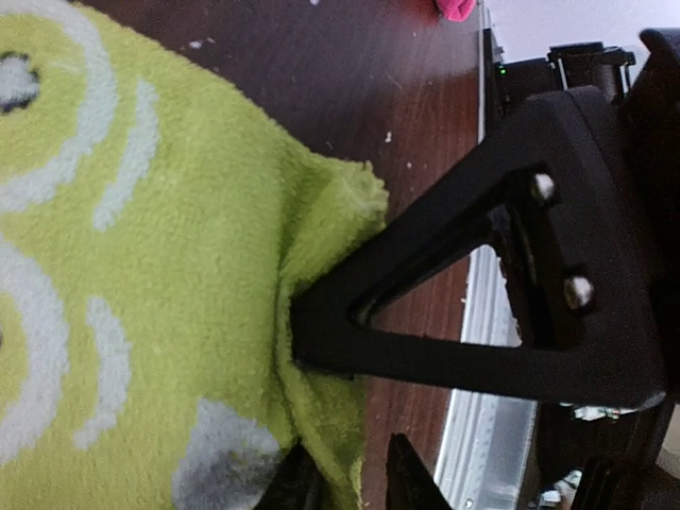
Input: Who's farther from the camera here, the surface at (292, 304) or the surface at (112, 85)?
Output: The surface at (292, 304).
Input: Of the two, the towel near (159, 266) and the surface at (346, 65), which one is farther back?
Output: The surface at (346, 65).
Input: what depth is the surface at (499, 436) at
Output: Around 319 mm.
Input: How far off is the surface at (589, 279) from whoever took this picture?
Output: Around 55 mm.
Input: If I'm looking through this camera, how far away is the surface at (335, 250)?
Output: Around 85 mm.
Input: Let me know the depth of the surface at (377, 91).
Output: Around 139 mm.
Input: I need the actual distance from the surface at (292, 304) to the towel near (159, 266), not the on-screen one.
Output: Around 34 mm.
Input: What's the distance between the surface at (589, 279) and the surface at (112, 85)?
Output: Around 98 mm.
